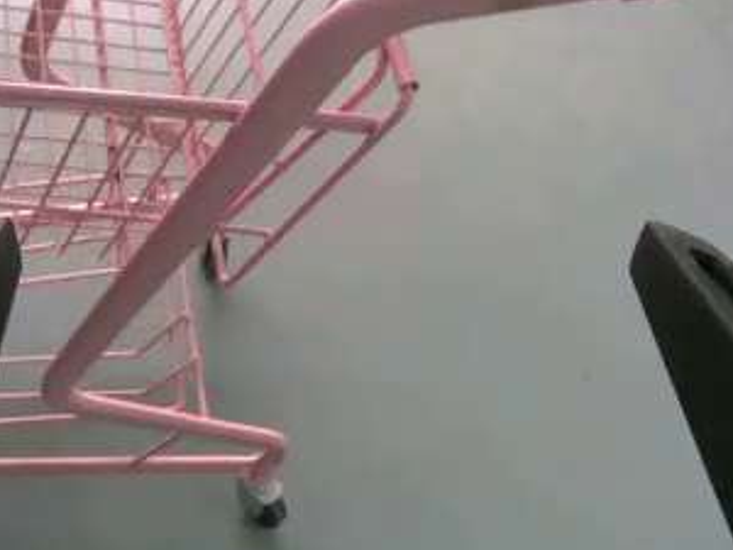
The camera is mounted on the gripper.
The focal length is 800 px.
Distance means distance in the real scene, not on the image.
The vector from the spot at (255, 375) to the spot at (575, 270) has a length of 65cm.
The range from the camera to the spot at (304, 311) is 121cm.
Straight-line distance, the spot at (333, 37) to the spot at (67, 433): 82cm.
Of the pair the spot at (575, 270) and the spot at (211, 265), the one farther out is the spot at (575, 270).
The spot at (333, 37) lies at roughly 32cm from the camera.
